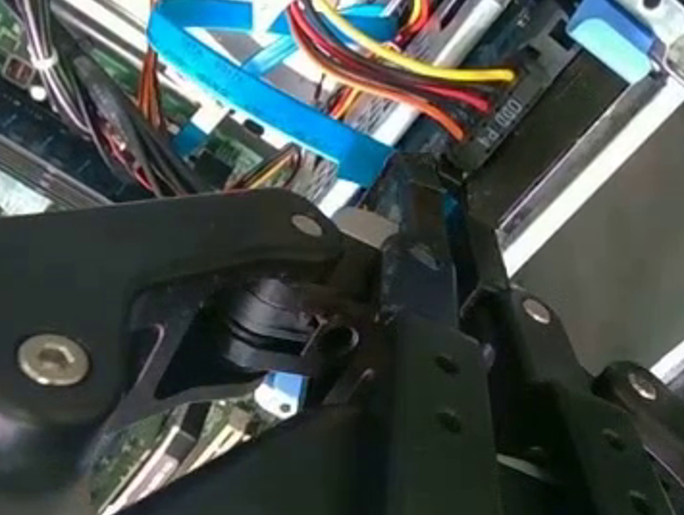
**Question:** What is the true 3D distance from the spot at pixel (291, 203) to the spot at pixel (157, 498)? Use a full sentence.
**Answer:** The spot at pixel (291, 203) and the spot at pixel (157, 498) are 5.6 cm apart.

**Question:** Which is at less depth: the spot at pixel (162, 353) or the spot at pixel (157, 498)? Use a full sentence.
**Answer:** Looking at the spot at pixel (162, 353) and the spot at pixel (157, 498), what sits nearer the lens is the spot at pixel (157, 498).

**Question:** what is distance of the spot at pixel (424, 398) to the camera
Use a full sentence.
**Answer:** From where the picture was taken, the spot at pixel (424, 398) is about 8.2 cm away.

